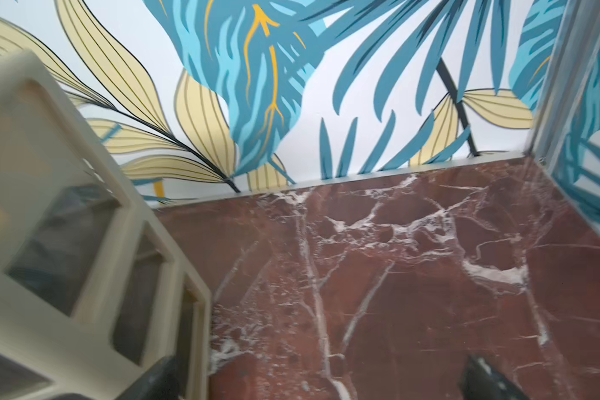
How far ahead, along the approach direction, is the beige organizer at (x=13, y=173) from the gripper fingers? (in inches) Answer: 3.5 in.
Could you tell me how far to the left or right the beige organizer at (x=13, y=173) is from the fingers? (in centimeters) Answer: Left 17.5 cm.
